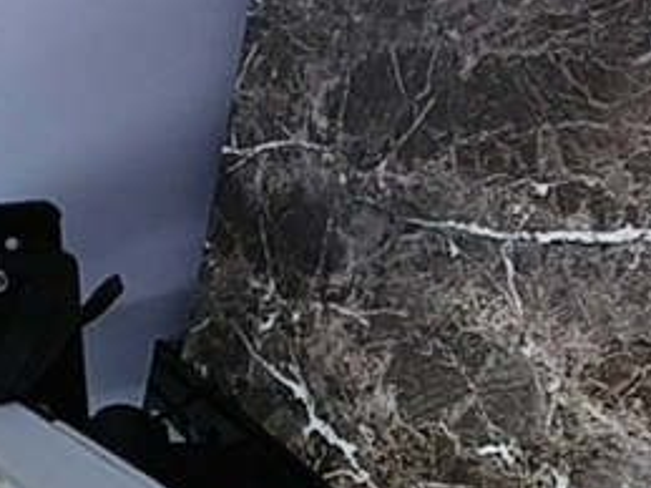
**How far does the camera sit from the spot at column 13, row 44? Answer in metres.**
0.657 metres

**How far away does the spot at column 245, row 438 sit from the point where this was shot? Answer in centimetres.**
63.9 centimetres

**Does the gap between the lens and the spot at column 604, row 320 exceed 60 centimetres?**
No

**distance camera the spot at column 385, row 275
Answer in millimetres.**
540 millimetres

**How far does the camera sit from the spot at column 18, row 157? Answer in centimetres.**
67.7 centimetres

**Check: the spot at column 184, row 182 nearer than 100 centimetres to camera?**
Yes

